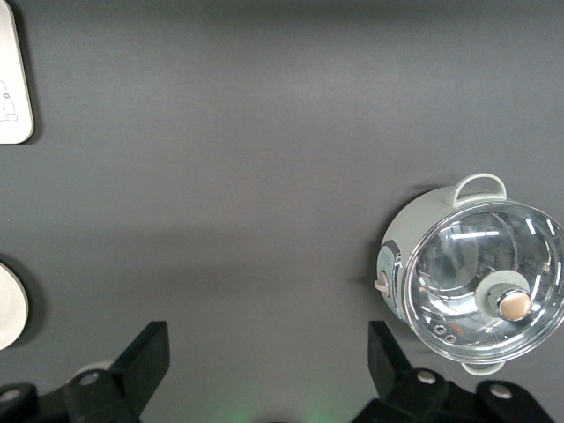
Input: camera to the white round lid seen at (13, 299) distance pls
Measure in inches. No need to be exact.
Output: I'd say 24 inches.
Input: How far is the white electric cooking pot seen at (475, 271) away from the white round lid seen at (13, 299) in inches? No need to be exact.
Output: Best guess: 30 inches.
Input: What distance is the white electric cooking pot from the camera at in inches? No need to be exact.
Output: 19 inches, roughly.
